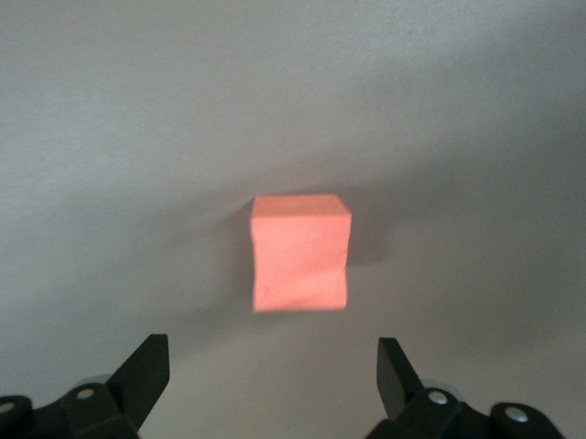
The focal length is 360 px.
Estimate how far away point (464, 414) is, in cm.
10.2
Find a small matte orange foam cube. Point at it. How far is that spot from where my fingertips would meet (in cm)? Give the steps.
Where the fingertips would meet: pixel (273, 357), depth ≈ 16.4 cm
Small matte orange foam cube: pixel (299, 232), depth ≈ 20.8 cm
Forward = object depth - fingertip depth = 20.8 - 16.4 = 4.4 cm
Right of the fingertips ≈ 1.3 cm
Down from the fingertips ≈ -5.7 cm
Total distance = sqrt(forward^2 + right^2 + down^2) = sqrt(4.4^2 + 1.3^2 + (-5.7)^2) = 7.3 cm
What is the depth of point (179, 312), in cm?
28.6
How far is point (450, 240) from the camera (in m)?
0.278
